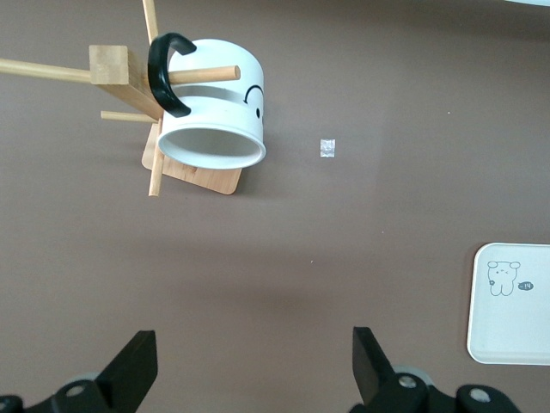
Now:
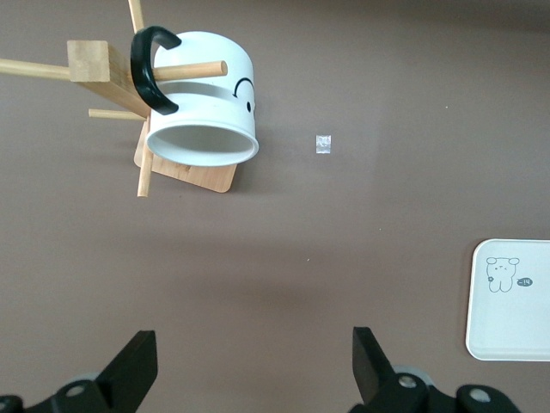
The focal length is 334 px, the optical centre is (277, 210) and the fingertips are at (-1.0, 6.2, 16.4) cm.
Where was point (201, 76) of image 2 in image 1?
[214, 79]
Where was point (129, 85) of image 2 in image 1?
[145, 88]
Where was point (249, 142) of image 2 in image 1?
[257, 147]
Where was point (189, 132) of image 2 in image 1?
[199, 134]
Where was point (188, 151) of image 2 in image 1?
[197, 154]
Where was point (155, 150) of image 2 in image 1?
[166, 151]
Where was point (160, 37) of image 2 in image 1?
[176, 43]
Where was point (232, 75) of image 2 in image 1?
[244, 80]
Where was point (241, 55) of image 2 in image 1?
[252, 62]
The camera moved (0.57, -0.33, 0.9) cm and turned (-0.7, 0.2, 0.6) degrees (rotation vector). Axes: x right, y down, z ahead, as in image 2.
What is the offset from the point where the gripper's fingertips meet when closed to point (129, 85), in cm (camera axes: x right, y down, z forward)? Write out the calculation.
In image 1: (145, 88)
Lens distortion: small
Without the rotation = (145, 88) rotated by (0.7, -0.2, -0.6) degrees = (142, 85)
Shift in x = 142 − 129 = 13 px
Pixels from centre = 142 − 277 = -135 px
Depth = (focal length × move right − pixels from centre × move ahead) ÷ shift = (334 × 0.57 − (-135) × 0.9) ÷ 13 = (190.38 − (-121.5)) ÷ 13 = 311.88 ÷ 13 = 24.0 cm
Right of the camera ≈ -10.8 cm
Down from the camera ≈ -9.0 cm
Offset = (right, down, depth) − fingertips = (-10.8, -9.0, 24.0) − (-1.0, 6.2, 16.4) = (-9.8, -15.2, 7.6) cm
Is that point where the fingertips would close? no
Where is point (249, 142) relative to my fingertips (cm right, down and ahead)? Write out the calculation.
In image 1: (257, 147)
Lens distortion: small
Without the rotation = (257, 147) rotated by (0.7, -0.2, -0.6) degrees = (255, 143)
Shift in x = 255 − 249 = 6 px, too small to triangulate
Depth ≈ 30.6 cm
Right of the camera = (x − centre x) × depth ÷ focal length = (249 − 277) × 30.6 ÷ 334 = -2.6 cm
Down from the camera = (y − centre y) × depth ÷ focal length = (142 − 210) × 30.6 ÷ 334 = -6.2 cm
Offset = (right, down, depth) − fingertips = (-2.6, -6.2, 30.6) − (-1.0, 6.2, 16.4) = (-1.6, -12.4, 14.2) cm
Is that point where the fingertips would close? no
